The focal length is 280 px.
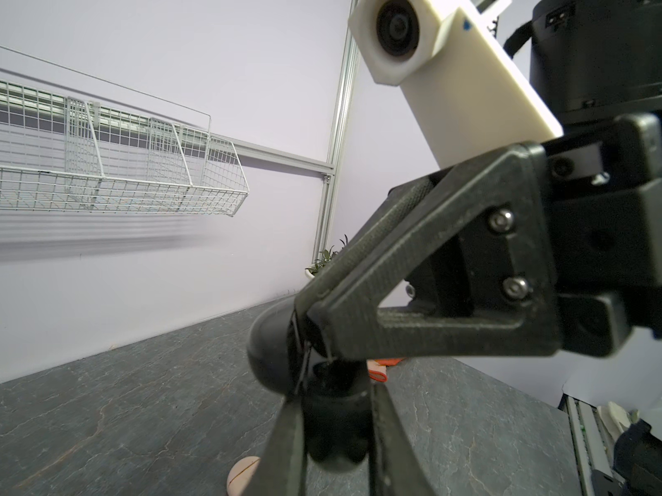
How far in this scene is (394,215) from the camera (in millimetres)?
107

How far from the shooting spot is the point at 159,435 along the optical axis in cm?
37.6

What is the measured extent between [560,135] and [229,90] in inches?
25.07

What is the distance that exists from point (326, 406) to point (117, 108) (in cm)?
55.7

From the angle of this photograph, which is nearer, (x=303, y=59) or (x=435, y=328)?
(x=435, y=328)

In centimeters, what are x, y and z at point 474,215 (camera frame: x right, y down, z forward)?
(4.3, -0.9, 8.4)

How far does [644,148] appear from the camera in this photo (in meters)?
0.076

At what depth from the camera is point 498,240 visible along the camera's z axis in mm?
89

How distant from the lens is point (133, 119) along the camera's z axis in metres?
0.457

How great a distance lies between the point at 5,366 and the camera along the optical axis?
42.8 cm

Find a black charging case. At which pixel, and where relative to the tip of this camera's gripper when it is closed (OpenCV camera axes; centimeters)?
(333, 442), offset (0.1, -0.2, -2.1)

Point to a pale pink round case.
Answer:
(245, 472)

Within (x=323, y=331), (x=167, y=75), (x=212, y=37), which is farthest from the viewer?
(x=212, y=37)

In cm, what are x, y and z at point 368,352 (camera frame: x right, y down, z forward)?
(1.0, 2.7, 7.7)

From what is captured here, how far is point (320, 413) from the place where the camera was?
0.245 feet

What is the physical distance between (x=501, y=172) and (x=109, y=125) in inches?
21.97

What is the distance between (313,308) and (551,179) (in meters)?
0.089

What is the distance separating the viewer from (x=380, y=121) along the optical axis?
33.15 inches

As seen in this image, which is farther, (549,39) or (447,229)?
(549,39)
